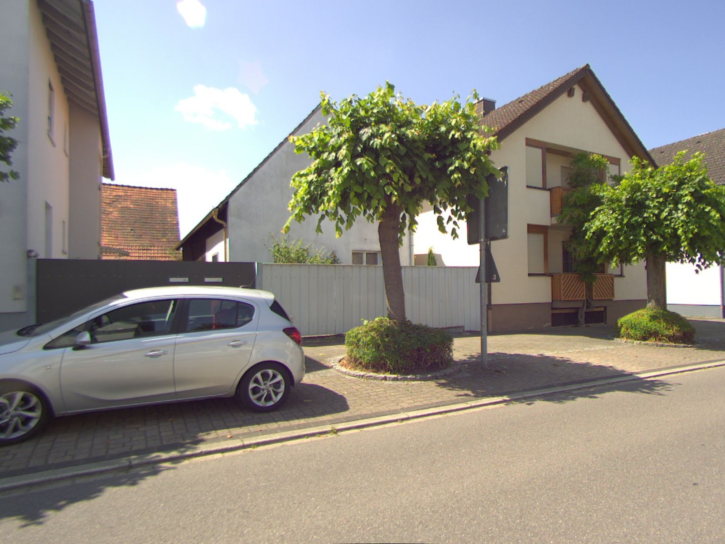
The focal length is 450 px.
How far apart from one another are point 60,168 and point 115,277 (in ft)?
21.7

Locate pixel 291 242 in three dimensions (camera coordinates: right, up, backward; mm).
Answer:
(-1848, 732, -11772)

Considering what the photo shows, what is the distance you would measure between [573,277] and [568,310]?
255cm

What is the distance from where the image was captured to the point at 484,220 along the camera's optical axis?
27.4 feet

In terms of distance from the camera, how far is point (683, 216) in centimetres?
1069

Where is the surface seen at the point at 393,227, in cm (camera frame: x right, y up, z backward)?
(59, 79, -836)

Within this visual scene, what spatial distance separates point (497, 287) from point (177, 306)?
34.8 feet

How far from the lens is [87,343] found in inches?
189

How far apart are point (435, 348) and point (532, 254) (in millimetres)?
8329

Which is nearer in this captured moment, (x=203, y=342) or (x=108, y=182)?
(x=203, y=342)

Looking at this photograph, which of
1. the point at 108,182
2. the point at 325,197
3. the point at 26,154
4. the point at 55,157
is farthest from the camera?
the point at 108,182

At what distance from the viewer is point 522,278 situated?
14.3 meters

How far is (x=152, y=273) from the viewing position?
9632 mm

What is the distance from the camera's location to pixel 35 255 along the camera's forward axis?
9.99 m

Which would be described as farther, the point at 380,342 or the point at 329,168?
the point at 380,342

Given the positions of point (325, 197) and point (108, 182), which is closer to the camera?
point (325, 197)

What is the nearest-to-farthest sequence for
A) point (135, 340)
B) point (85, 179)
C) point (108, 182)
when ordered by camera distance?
point (135, 340) → point (85, 179) → point (108, 182)

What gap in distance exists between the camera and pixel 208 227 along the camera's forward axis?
15.8 meters

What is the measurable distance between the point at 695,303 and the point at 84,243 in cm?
2625

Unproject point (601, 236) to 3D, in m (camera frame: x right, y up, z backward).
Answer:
(6.67, 0.95, -12.08)

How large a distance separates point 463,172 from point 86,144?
12903mm

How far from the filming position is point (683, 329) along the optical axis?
467 inches

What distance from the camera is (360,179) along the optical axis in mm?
7031
